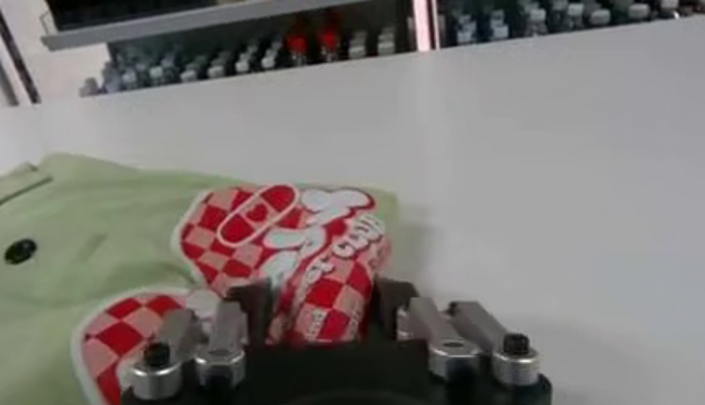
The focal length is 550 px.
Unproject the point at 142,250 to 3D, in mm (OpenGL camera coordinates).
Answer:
(-100, -23, -259)

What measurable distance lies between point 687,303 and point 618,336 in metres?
0.032

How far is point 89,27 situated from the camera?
1.294 m

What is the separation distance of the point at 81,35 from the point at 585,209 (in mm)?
1357

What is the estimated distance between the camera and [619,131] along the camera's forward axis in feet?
1.041

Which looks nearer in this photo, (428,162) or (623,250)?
(623,250)

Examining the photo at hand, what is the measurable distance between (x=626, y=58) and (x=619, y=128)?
0.114 metres

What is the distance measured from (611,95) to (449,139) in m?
0.113

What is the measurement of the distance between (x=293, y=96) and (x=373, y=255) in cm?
25.1

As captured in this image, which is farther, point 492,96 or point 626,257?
point 492,96

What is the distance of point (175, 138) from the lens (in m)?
0.419

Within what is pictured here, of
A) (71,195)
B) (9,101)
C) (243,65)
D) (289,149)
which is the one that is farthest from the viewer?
(9,101)

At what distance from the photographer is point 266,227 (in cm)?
24.3

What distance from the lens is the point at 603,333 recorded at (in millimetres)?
196

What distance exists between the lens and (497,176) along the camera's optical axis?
29.8cm

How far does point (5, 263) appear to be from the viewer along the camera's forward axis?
0.277 metres

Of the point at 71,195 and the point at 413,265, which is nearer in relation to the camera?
the point at 413,265

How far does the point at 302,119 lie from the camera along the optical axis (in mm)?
407

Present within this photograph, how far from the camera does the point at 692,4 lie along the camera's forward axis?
3.975 feet

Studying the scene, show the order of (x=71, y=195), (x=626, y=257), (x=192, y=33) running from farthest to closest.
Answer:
(x=192, y=33)
(x=71, y=195)
(x=626, y=257)

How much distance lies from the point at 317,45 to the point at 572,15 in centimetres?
58.9

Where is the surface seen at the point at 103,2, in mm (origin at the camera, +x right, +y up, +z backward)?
(-601, 480, -1303)

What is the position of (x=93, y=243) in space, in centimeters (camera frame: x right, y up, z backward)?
(-13.2, -2.1, -27.5)
